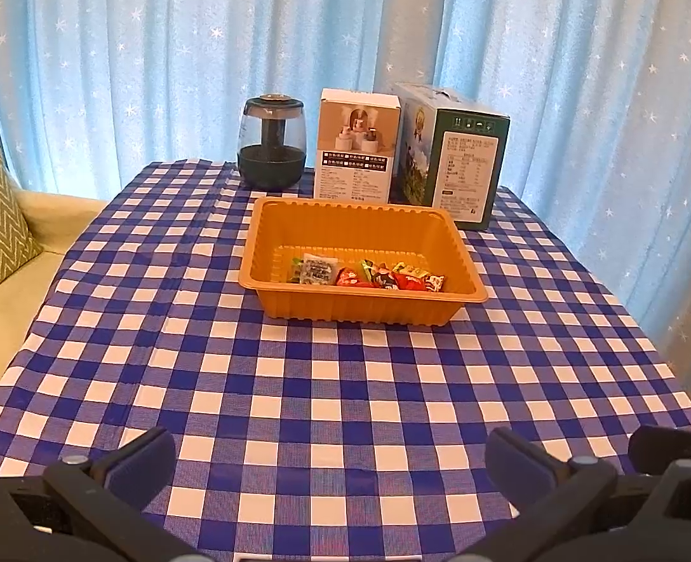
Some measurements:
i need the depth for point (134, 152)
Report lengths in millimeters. It's 1194 millimeters away.
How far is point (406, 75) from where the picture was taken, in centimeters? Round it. Looks like 91 centimeters.
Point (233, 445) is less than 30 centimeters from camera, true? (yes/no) no
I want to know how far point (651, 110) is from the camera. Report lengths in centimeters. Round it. Approximately 88 centimeters.
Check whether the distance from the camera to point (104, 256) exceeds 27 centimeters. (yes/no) yes
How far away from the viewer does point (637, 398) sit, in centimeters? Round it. Depth: 48 centimeters.
